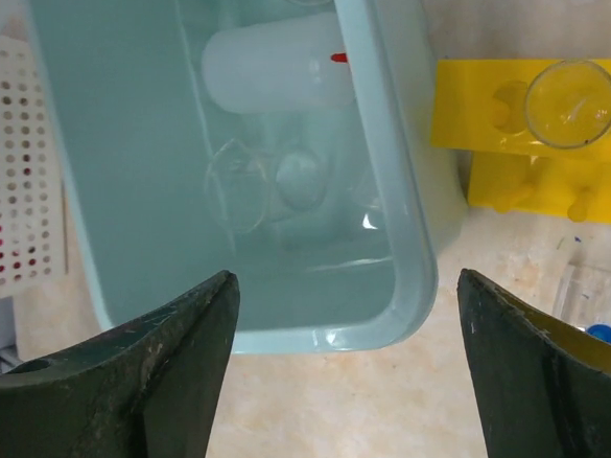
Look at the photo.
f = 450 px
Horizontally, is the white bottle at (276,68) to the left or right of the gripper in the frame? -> left
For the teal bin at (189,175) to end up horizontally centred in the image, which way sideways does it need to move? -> right
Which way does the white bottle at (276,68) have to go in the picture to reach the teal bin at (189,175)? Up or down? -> down
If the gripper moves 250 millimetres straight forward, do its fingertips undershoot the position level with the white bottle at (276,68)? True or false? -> false
